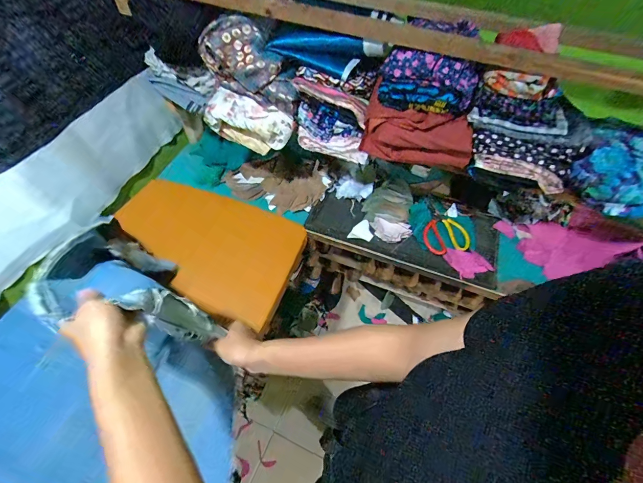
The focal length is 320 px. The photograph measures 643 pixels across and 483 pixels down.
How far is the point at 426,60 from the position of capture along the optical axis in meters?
0.58

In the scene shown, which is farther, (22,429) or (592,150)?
(592,150)

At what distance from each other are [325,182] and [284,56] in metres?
0.40

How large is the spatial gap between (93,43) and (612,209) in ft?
3.97

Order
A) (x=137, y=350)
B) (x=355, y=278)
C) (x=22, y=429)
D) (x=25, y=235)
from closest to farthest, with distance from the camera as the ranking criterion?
1. (x=137, y=350)
2. (x=22, y=429)
3. (x=25, y=235)
4. (x=355, y=278)

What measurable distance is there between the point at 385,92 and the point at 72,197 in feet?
2.81

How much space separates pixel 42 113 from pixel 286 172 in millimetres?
615

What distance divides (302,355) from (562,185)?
635 millimetres

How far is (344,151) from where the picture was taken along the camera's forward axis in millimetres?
750

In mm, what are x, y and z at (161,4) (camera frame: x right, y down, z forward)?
(-341, -503, 674)

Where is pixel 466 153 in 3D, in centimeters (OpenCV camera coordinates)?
(29.2, -17.7, 63.6)

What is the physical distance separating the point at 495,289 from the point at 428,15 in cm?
68.1

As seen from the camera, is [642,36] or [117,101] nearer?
[642,36]

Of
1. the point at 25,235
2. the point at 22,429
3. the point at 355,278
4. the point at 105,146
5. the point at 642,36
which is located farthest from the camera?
the point at 355,278

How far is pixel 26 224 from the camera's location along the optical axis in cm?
80.0

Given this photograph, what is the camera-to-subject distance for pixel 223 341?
18.86 inches

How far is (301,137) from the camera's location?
0.74 metres

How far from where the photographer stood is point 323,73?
2.179 ft

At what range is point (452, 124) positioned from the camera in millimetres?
630

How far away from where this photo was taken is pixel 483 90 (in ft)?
1.99

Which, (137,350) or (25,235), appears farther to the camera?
(25,235)

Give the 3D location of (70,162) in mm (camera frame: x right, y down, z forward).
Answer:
(-659, -207, 833)

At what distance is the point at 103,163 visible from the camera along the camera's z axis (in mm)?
899
